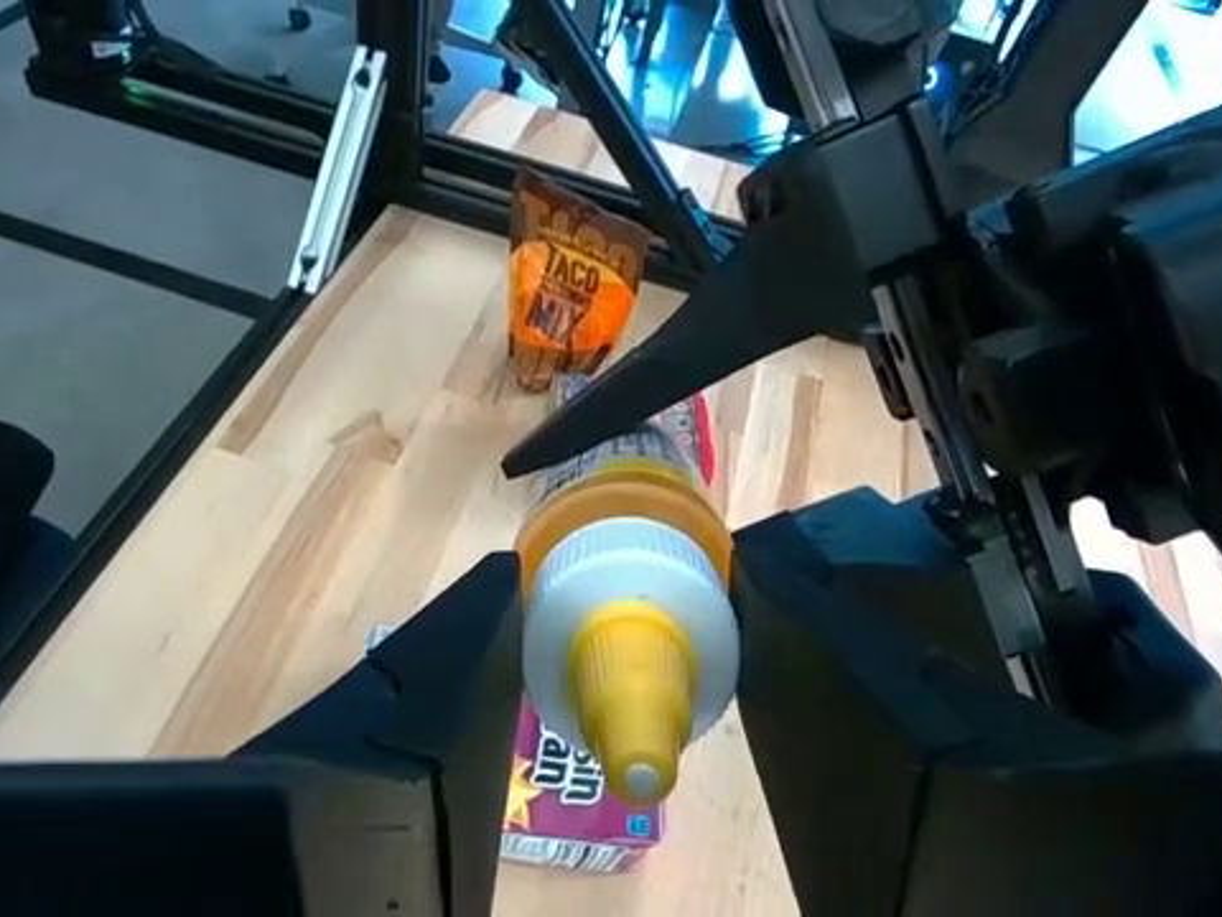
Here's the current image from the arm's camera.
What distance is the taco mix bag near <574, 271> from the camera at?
43.8cm
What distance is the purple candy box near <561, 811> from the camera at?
30.3cm
